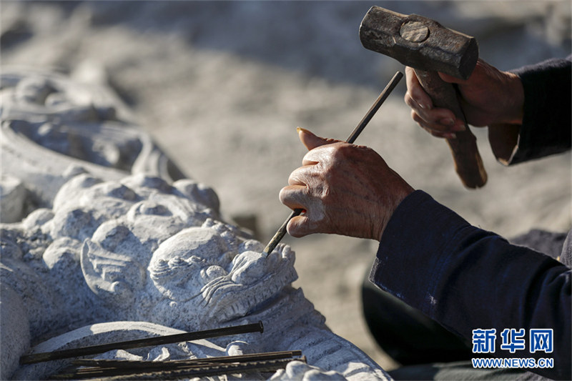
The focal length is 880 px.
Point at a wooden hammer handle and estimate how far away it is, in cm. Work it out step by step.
Position in the image: (463, 138)
Endpoints: (430, 72), (480, 186)
Apparent size = √((480 - 430)² + (186 - 72)²) = 124 px
Physical size ≈ 12.9 cm
Distance = focal length × physical size / apparent size = 880 × 12.9 / 124 = 91.5 cm
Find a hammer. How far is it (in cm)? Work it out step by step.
Position in the image: (425, 63)
Endpoints: (378, 6), (485, 181)
Apparent size = √((485 - 378)² + (181 - 6)²) = 205 px
Physical size ≈ 17.5 cm
Distance = focal length × physical size / apparent size = 880 × 17.5 / 205 = 75.1 cm
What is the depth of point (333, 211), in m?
0.716
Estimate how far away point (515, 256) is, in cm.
66.6
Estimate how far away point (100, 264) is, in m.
0.774
